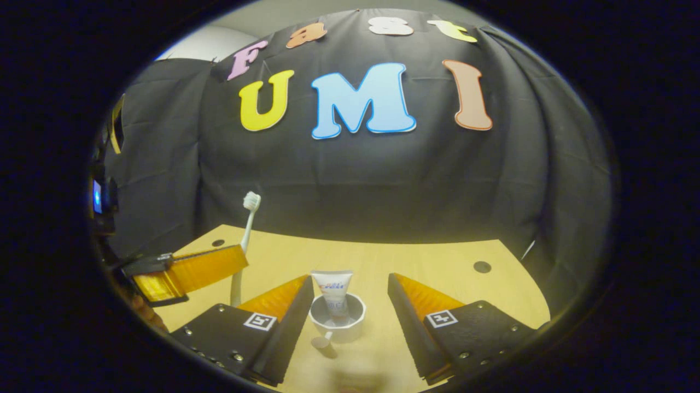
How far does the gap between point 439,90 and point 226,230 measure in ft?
3.130

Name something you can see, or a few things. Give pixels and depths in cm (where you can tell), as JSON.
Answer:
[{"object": "wooden table", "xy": [443, 284], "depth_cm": 30.5}, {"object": "white toothbrush", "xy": [247, 224]}, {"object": "toothpaste tube", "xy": [332, 288], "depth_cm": 18.0}, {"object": "white cup", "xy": [345, 331], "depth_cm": 16.8}]

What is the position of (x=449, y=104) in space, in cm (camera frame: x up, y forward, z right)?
(33.9, 40.0, 30.2)

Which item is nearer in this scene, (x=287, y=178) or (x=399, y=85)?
(x=399, y=85)

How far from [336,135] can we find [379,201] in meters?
0.282

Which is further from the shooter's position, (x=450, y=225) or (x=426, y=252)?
(x=450, y=225)

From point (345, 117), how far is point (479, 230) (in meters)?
0.641

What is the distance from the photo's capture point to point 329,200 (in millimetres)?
601

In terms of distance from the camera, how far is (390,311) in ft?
0.852

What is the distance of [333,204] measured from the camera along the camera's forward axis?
601mm

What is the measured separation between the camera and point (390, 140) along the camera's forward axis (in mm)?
494

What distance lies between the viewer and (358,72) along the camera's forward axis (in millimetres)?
454

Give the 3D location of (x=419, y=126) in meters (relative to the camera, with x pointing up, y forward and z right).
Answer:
(0.253, 0.455, 0.203)

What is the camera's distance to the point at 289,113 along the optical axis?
56.2 cm

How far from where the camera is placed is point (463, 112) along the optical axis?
39.1 centimetres

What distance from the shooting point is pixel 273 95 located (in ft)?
1.827

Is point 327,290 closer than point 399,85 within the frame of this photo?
Yes

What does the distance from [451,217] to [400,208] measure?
0.183m
